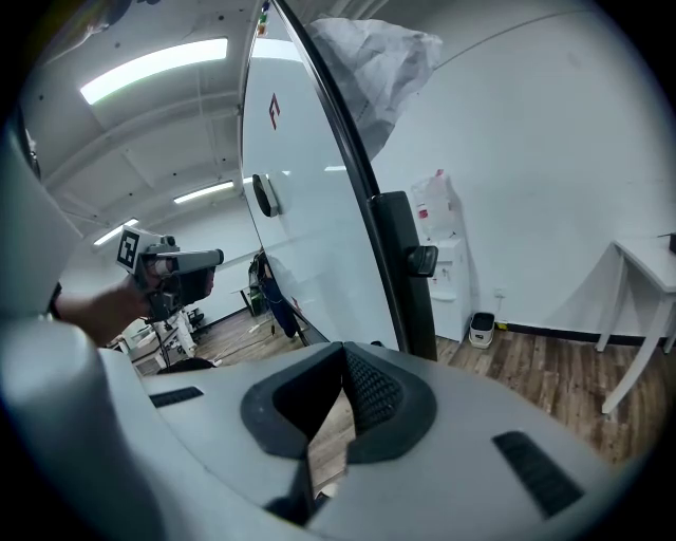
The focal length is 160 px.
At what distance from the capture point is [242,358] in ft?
6.383

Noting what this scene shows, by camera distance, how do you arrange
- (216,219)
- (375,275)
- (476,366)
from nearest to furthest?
(375,275)
(476,366)
(216,219)

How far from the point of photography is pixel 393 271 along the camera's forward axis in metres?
0.124

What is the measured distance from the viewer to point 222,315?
3495mm

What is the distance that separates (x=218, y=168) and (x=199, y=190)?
2.383 feet

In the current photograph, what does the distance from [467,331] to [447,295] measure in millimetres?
425

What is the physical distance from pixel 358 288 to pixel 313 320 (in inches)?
15.70

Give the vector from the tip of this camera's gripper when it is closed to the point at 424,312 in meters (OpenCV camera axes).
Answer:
(0.083, -0.012, 0.026)

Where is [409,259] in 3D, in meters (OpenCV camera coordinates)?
(0.052, -0.006, 0.116)

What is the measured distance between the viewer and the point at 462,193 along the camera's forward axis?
89.6 cm

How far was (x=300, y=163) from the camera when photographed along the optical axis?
0.211 meters

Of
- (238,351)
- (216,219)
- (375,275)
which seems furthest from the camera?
(216,219)

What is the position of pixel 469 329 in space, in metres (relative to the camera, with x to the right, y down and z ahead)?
(1.122, 0.543, 1.113)

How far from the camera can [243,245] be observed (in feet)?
12.446

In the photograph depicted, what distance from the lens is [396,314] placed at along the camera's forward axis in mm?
140

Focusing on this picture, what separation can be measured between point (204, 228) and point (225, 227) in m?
0.578

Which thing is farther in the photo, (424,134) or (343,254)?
(424,134)

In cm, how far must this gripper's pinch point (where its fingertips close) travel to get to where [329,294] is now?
20.6

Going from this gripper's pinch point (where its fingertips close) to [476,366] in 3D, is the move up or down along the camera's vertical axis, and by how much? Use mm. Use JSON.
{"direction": "down", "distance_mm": 669}

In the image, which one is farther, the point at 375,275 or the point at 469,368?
the point at 469,368

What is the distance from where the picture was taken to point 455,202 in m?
0.959

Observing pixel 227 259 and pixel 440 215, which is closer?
pixel 440 215

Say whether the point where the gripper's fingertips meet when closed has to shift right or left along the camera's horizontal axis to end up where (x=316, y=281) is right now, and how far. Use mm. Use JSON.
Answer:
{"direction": "left", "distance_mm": 47}

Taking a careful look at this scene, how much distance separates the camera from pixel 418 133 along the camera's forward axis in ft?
3.020

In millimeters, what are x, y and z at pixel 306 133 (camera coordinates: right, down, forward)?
(-44, -172, 168)

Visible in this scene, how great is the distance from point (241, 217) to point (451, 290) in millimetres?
4641

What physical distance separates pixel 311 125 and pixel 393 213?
160 mm
